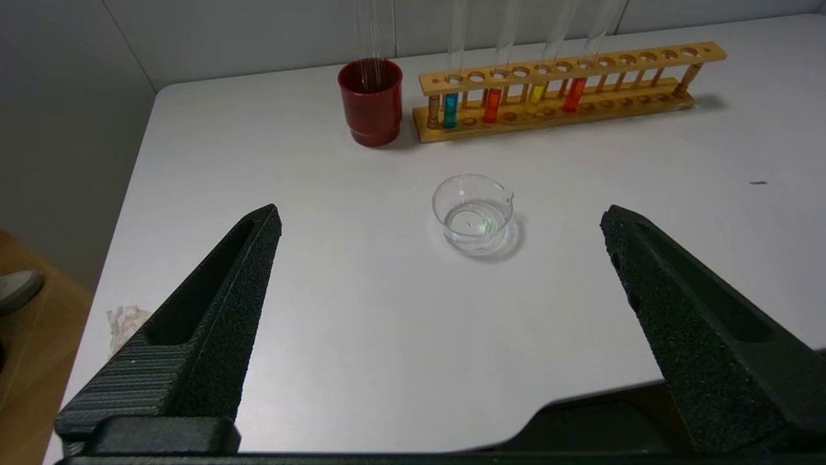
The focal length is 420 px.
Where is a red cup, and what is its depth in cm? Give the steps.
Position in the image: (371, 75)
Edges: (370, 59), (370, 146)
Size in the image = 146 - 59 = 87 px
Physical size ~ 11.1 cm
Depth = focal length * physical size / size in the image = 420 * 11.1 / 87 = 53.6 cm
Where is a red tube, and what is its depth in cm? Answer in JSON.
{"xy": [577, 86], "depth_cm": 54.4}
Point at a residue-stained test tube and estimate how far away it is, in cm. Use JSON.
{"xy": [492, 92], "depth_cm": 53.2}
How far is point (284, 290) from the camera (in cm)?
43.8
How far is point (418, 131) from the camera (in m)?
0.57
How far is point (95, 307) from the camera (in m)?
0.43
